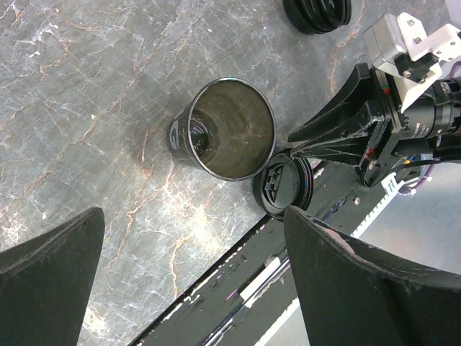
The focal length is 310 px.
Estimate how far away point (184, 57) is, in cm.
34.7
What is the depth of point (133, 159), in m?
0.326
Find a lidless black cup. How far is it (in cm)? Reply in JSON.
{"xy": [222, 131], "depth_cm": 35.1}
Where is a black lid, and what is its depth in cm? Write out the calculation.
Location: (284, 182)
Opposite edges: (265, 211), (307, 160)
Span in the image = √((307 − 265)² + (211 − 160)²) = 66 px
Actual span ≈ 8.2 cm
Distance = focal length × actual span / span in the image = 310 × 8.2 / 66 = 38.5 cm
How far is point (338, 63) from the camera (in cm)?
44.7
